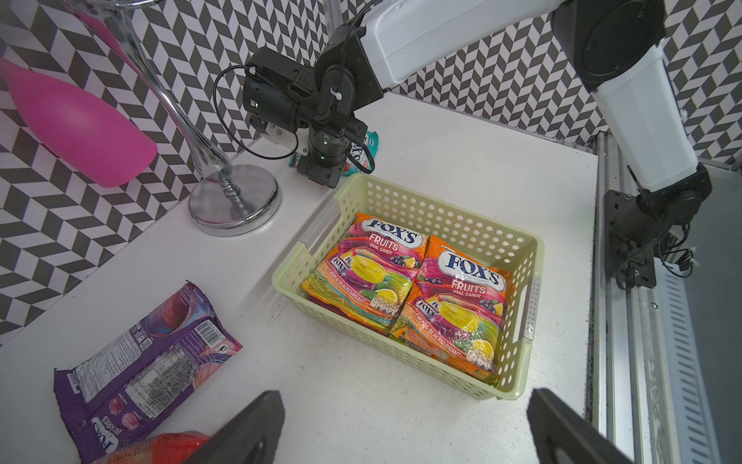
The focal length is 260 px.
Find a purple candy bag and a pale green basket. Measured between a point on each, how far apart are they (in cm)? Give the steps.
Purple candy bag: at (122, 392), depth ≈ 28.9 cm
Pale green basket: at (503, 247), depth ≈ 37.7 cm
Difference across the image ≈ 48.8 cm
Depth difference = 37.7 - 28.9 = 8.8 cm
Distance = sqrt(difference across the image^2 + depth difference^2) = sqrt(48.8^2 + 8.8^2) = 49.6 cm
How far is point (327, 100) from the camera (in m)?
0.296
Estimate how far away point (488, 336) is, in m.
0.299
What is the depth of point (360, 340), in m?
0.339
